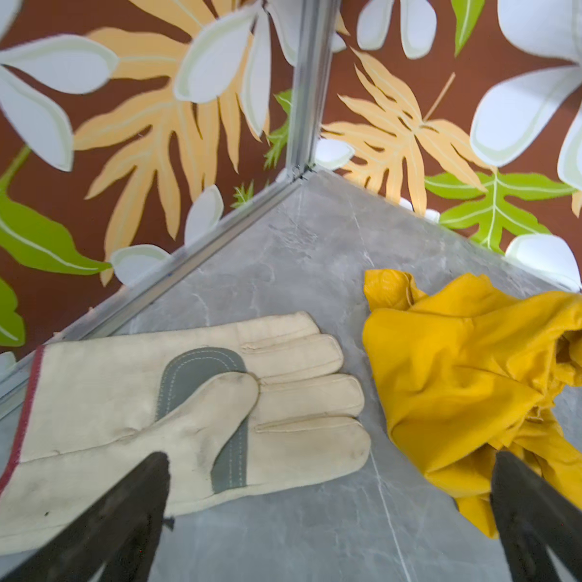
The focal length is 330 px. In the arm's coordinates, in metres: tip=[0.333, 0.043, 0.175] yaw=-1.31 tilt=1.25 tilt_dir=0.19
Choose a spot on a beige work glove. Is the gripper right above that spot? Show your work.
Beige work glove: at (177, 418)
Going straight down, the gripper lands at: (273, 563)
Offset right in the image: about -0.079 m
Offset up in the image: about 0.074 m
Image right, in the arm's axes = (cos(yaw), sin(yaw)) = (cos(-1.31), sin(-1.31)) = (0.258, -0.966)
Image up, in the arm's axes = (-sin(yaw), cos(yaw)) = (0.966, 0.258)
Move = offset right * image right + offset up * image up = -0.079 * (0.258, -0.966) + 0.074 * (0.966, 0.258) = (0.051, 0.095) m
New position = tip + move = (0.333, 0.043) + (0.051, 0.095) = (0.384, 0.138) m
Length of the move = sqrt(0.051^2 + 0.095^2) = 0.108 m
Lined up (within 0.02 m)? 0.108 >= 0.02, so no
